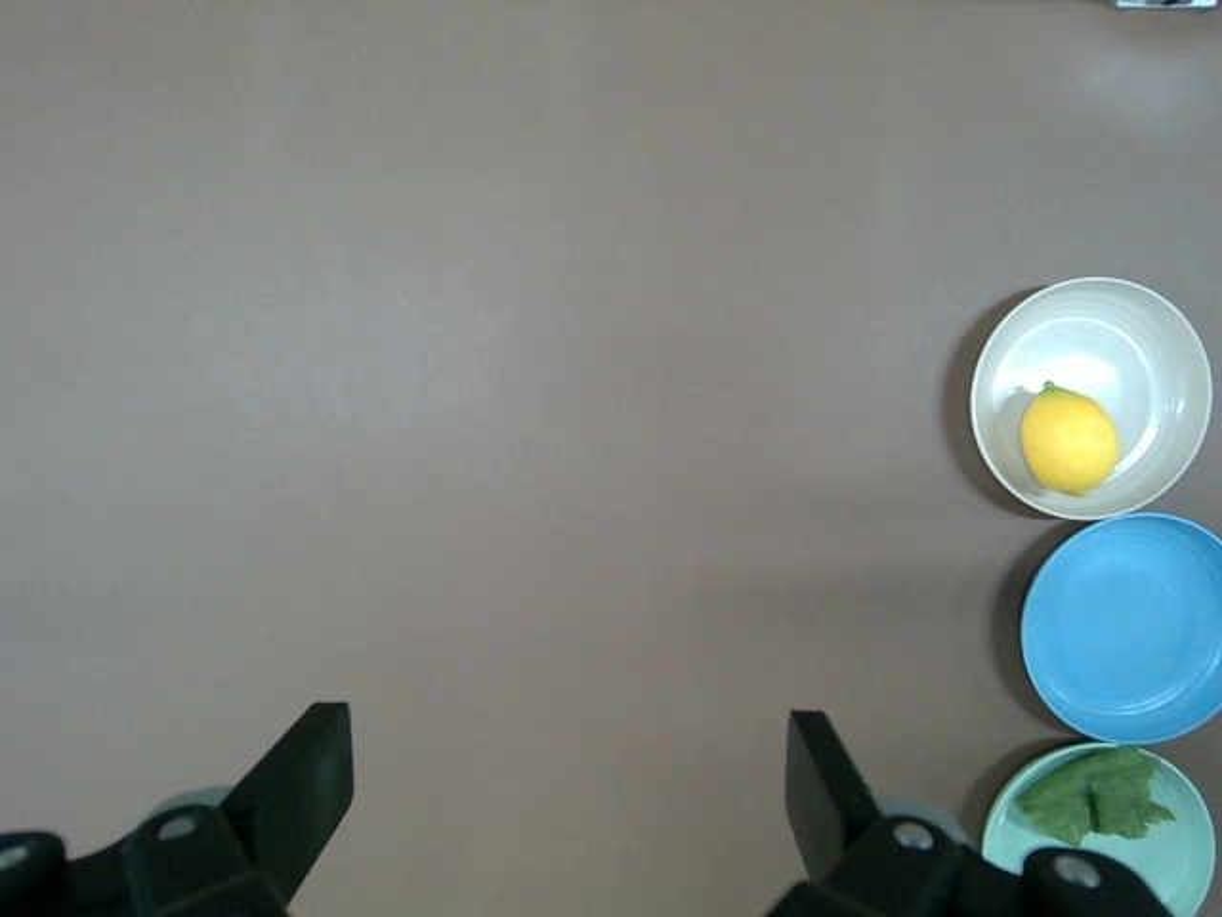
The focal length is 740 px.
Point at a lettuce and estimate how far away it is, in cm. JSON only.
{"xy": [1098, 795], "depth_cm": 63.2}
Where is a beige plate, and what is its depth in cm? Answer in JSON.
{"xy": [997, 373], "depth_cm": 61.4}
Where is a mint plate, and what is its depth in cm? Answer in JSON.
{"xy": [1011, 841], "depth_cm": 64.3}
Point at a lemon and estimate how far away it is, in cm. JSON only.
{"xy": [1068, 436], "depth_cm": 56.6}
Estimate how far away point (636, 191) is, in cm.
61.0
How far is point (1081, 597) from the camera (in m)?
0.633
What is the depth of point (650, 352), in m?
0.620
